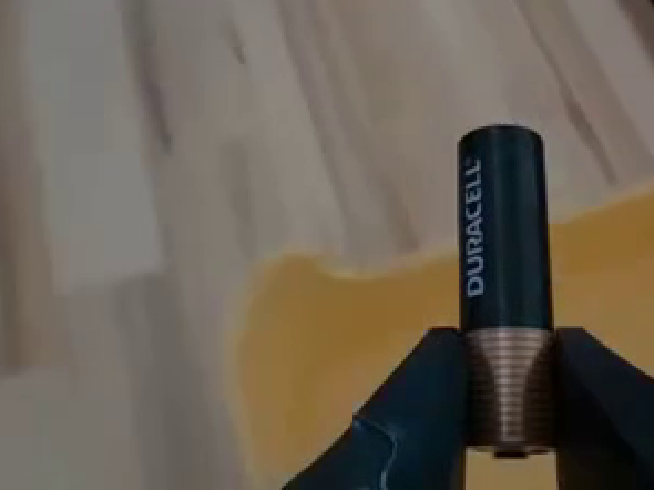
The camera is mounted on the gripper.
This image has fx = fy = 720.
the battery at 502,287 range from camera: 9.9 cm
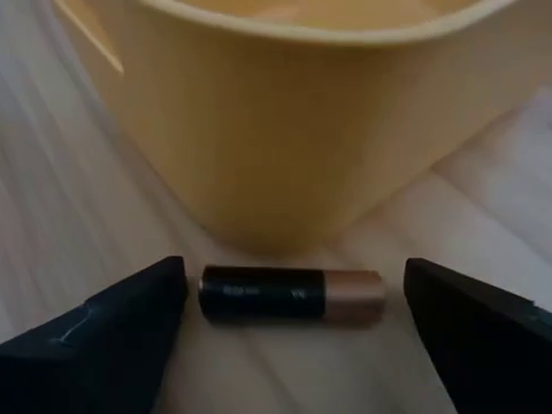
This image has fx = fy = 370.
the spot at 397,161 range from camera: 9.4 cm
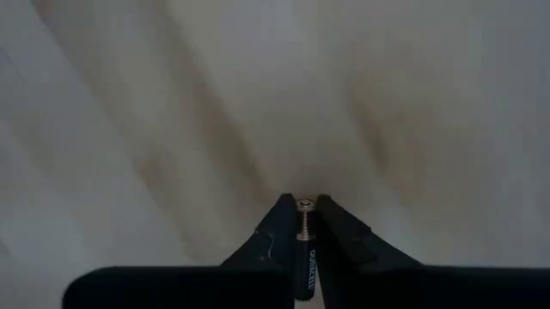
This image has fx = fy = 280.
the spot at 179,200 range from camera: 12.2 cm
